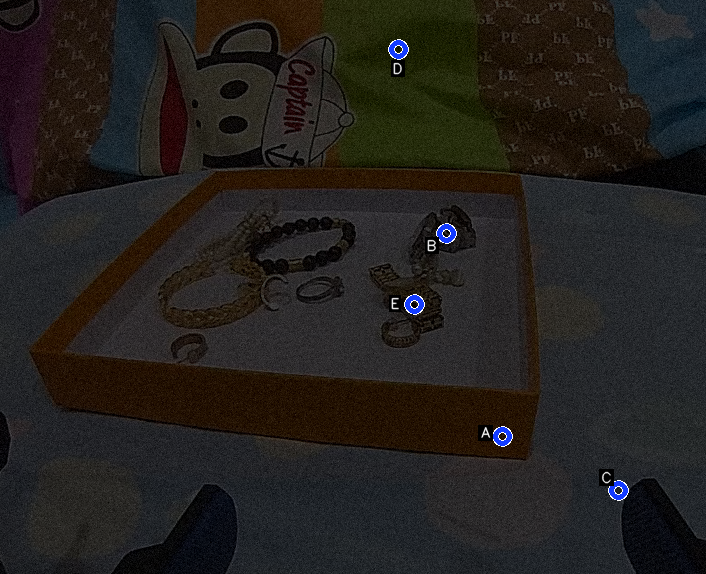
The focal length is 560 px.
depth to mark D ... 50cm
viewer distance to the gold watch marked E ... 26cm
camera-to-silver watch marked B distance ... 32cm
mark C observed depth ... 16cm
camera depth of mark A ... 18cm
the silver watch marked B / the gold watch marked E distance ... 7cm
